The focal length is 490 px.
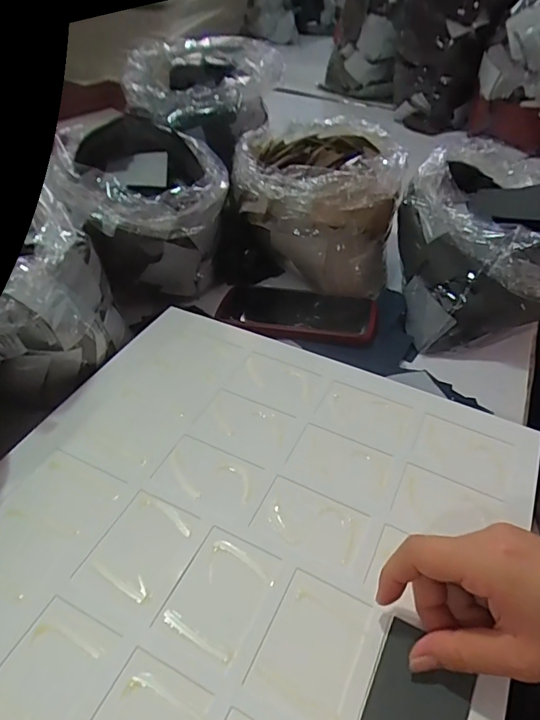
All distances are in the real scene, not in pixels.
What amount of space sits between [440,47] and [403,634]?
3.735 feet

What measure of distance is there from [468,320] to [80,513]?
39.8cm

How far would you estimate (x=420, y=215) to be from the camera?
0.536 meters

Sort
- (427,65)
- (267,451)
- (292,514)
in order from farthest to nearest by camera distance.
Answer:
(427,65)
(267,451)
(292,514)

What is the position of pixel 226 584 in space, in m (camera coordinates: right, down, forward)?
(-0.027, 0.136, 0.297)

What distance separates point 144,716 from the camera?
0.250 meters

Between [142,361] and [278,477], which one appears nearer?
[278,477]

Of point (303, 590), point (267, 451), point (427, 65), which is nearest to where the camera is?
point (303, 590)

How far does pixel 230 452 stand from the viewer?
1.205ft

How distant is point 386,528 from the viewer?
0.325 m

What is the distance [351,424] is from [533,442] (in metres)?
0.140

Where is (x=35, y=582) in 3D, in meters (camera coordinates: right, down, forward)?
(-0.141, 0.135, 0.296)

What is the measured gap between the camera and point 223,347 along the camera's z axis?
0.458 metres

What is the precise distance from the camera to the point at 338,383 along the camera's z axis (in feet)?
1.392

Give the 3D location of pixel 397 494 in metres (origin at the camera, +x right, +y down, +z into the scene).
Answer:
(0.089, 0.094, 0.344)

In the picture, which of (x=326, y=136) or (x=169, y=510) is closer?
(x=169, y=510)

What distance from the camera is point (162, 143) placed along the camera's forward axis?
54.8 centimetres

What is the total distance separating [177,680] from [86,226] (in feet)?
1.298

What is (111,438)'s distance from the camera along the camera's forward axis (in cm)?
37.4

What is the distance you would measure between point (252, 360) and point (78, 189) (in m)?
0.244

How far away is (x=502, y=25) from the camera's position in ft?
3.095

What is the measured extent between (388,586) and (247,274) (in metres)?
0.421

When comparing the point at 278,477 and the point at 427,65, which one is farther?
the point at 427,65
